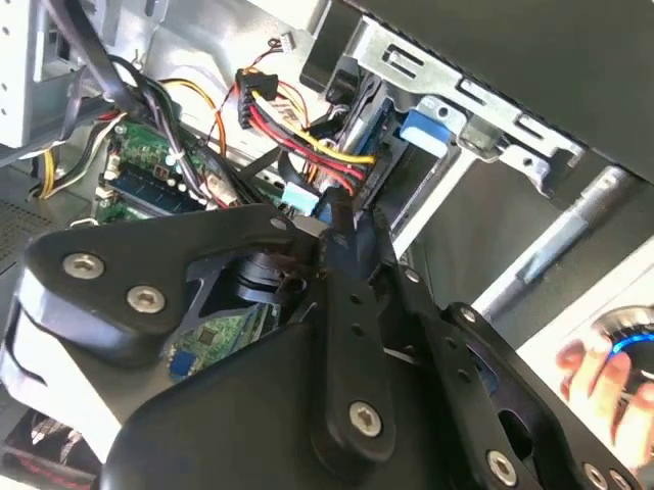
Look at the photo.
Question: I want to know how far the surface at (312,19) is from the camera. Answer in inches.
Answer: The depth is 4.6 inches.

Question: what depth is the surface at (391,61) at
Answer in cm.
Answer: I'd say 12.0 centimetres.

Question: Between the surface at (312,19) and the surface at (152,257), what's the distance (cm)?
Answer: It comes to 8.3 centimetres.

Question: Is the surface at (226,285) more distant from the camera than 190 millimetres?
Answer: No.

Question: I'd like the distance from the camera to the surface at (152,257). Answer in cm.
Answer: It's roughly 7.9 centimetres from the lens.

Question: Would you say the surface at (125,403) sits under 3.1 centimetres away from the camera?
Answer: No.

